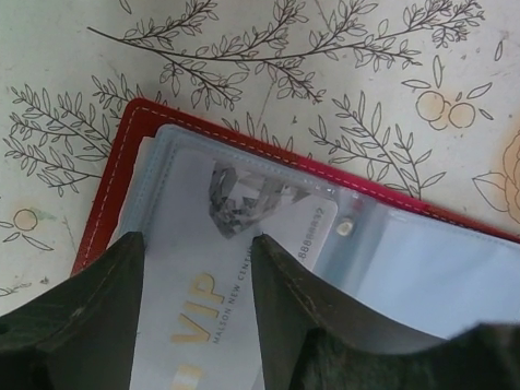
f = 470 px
Operator: Looking at the picture, are the fingertips to the right or to the left of the card holder at (x=108, y=184)? Return JSON.
Robot: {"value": "right"}
Operator: Moving 1 cm along the pointing direction, do the gripper's fingertips overshoot the card holder at (x=108, y=184)? Return JSON.
Robot: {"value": false}
Operator: Across the image, toward the grey credit card marked VIP at (x=196, y=303), which way does the card holder at (x=108, y=184) need to go? Left or right? Return JSON.
Robot: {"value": "right"}
Operator: On screen, must the card holder at (x=108, y=184) move down or up to reach the grey credit card marked VIP at (x=196, y=303)? Return JSON.
Robot: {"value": "down"}
